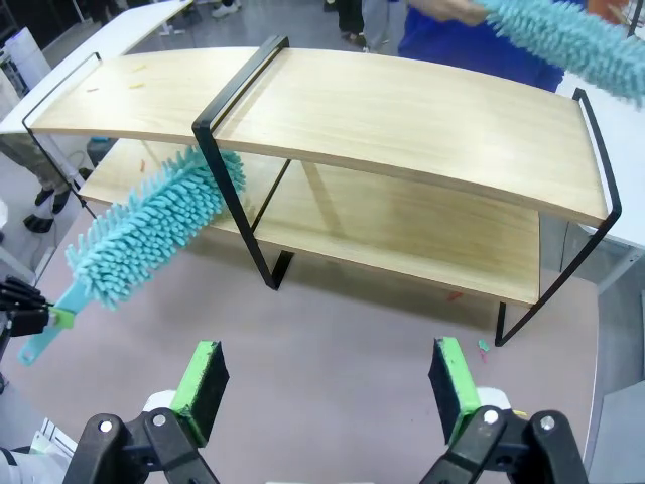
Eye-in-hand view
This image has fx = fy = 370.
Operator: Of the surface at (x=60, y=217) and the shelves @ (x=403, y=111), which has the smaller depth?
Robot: shelves @ (x=403, y=111)
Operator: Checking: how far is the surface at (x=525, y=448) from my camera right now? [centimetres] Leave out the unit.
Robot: 7.7
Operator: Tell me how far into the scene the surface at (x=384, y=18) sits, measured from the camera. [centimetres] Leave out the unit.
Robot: 219.3
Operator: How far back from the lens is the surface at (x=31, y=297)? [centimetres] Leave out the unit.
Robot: 33.8
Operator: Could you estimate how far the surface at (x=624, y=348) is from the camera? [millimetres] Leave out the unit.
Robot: 1248
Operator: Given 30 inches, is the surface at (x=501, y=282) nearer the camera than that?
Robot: yes
